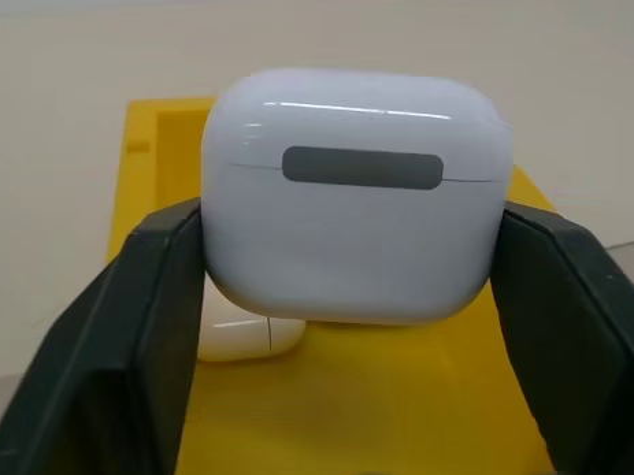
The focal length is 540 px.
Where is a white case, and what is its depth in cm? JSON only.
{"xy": [353, 192], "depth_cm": 8.6}
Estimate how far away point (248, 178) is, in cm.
8.6
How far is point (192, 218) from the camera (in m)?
0.092
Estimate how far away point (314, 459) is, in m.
0.148
